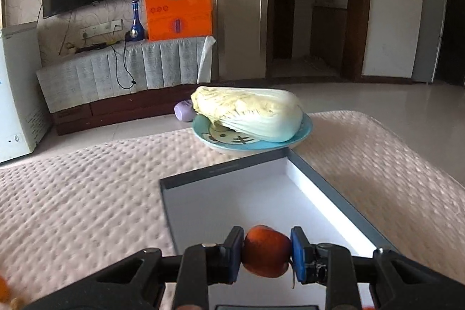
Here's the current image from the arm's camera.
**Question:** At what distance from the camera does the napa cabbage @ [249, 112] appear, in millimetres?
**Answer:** Somewhere near 404 millimetres.

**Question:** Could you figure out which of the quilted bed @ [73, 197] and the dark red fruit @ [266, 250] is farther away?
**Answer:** The quilted bed is the farther one.

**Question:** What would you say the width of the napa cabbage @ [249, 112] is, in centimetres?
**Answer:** Something like 7.5 centimetres.

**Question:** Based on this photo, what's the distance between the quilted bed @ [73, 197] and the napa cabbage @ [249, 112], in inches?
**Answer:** 11.9 inches

